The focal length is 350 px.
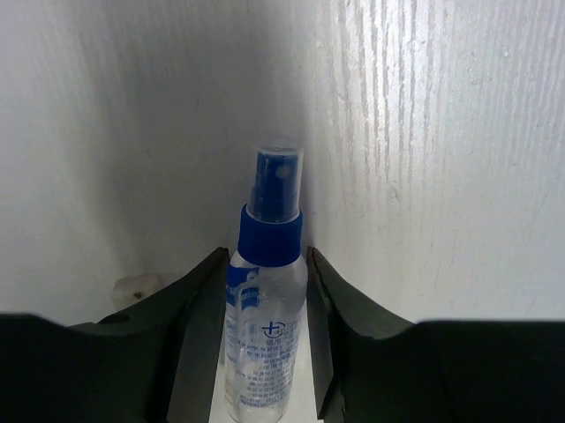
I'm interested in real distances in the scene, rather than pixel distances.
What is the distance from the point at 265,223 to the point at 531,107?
0.337 ft

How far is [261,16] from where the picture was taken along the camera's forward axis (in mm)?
110

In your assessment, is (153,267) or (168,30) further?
(153,267)

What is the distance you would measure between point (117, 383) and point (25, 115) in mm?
120

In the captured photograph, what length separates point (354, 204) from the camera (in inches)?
5.53

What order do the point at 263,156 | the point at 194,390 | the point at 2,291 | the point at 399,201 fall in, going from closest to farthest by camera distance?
the point at 194,390 < the point at 263,156 < the point at 399,201 < the point at 2,291

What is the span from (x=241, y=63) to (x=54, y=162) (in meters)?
0.084

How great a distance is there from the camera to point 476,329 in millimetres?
34

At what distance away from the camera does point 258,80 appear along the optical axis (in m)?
0.119

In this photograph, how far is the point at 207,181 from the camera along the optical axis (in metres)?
0.137

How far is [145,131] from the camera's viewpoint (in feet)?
0.422

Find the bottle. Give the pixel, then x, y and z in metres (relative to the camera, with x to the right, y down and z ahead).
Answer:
[263, 352], at (-0.008, 0.054, 0.136)

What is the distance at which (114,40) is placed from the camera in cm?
11.5

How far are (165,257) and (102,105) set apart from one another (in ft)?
0.221

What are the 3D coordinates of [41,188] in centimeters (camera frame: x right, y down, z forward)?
(-9.9, -1.2, 14.0)

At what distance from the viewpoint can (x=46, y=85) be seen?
0.400 ft

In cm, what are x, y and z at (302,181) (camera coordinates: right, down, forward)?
(0.8, -1.4, 13.6)

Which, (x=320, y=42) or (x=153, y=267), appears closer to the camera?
(x=320, y=42)
